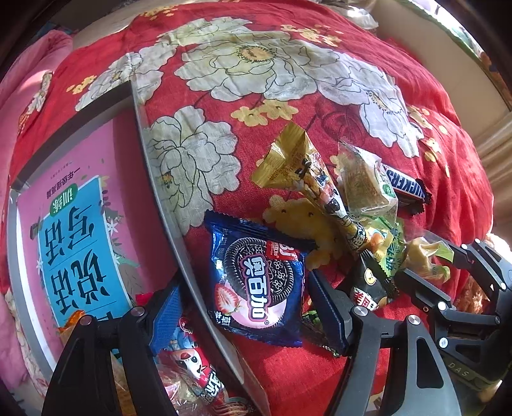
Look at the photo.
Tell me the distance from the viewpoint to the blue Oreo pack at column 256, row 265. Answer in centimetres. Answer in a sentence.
In camera coordinates, the blue Oreo pack at column 256, row 265 has a depth of 10.5cm.
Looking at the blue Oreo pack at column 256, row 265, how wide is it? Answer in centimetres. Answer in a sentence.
In reality, the blue Oreo pack at column 256, row 265 is 5.1cm wide.
